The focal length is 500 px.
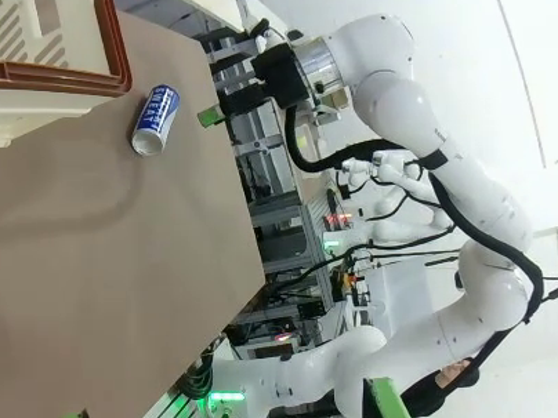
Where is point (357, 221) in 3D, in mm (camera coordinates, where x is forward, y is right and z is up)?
(3324, 523, -78)

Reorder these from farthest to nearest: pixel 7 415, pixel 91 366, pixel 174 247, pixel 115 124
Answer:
pixel 174 247 > pixel 115 124 > pixel 91 366 > pixel 7 415

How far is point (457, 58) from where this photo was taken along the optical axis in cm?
396.8

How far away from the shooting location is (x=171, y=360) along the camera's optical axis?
0.696m

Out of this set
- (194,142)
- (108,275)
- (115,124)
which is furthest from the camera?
(194,142)

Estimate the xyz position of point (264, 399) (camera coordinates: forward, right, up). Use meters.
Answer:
(1.028, -0.025, -0.410)

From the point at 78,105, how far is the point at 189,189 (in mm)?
569

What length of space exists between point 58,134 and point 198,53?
2.041 feet

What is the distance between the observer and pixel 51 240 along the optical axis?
51.0 cm

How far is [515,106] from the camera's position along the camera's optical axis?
12.701 feet

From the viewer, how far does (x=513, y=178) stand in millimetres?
3965

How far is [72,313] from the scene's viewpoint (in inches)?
20.19

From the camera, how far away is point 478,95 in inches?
155.95

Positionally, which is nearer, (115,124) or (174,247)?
(115,124)

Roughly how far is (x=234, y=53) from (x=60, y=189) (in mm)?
2916

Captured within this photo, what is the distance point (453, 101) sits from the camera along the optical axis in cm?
404.4

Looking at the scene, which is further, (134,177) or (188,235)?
(188,235)

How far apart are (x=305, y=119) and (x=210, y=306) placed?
2.304 meters

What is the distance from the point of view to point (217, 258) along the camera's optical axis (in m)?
0.937

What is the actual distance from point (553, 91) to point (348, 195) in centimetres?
206.6

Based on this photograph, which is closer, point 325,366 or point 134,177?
point 134,177

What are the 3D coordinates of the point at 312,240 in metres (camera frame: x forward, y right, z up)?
(2.637, 0.180, -0.165)

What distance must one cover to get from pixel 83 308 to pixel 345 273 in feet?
8.216
